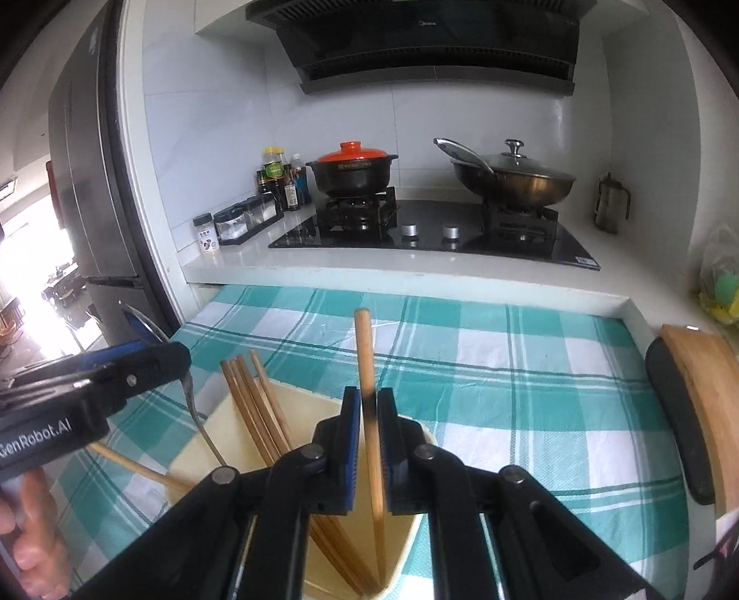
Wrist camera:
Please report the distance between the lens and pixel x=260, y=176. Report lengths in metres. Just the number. 0.908
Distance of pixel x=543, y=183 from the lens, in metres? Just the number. 0.494
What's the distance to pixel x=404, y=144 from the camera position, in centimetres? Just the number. 88.6
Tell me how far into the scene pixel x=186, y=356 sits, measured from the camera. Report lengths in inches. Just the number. 4.7
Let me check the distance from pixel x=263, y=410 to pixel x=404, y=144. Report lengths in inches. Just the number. 37.4
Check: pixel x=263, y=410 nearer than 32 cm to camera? yes
